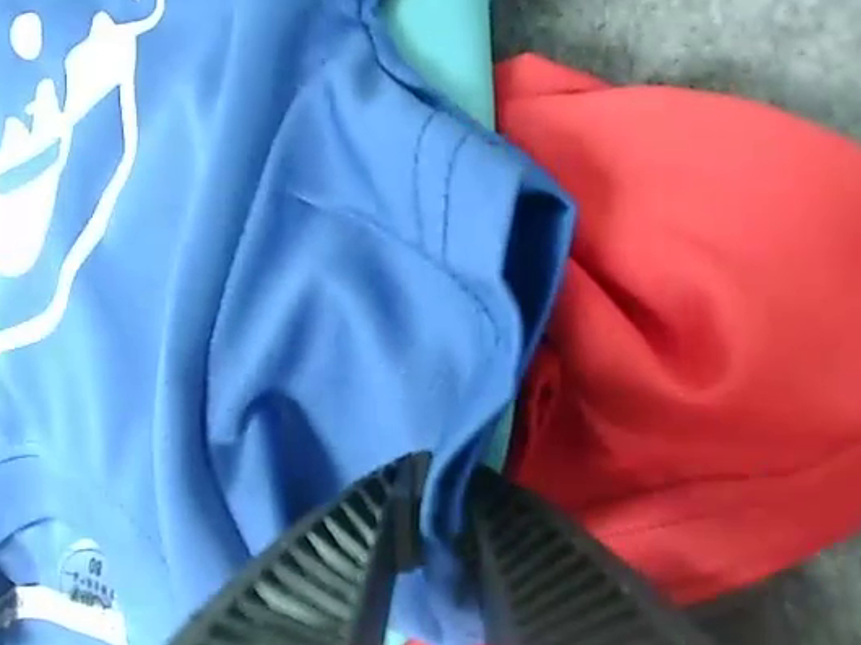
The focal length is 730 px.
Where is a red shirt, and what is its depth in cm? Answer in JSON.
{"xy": [726, 332], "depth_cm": 10.5}
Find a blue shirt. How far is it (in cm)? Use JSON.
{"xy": [289, 285], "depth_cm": 12.0}
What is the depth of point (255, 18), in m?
0.122
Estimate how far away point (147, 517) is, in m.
0.164
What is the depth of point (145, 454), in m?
0.162
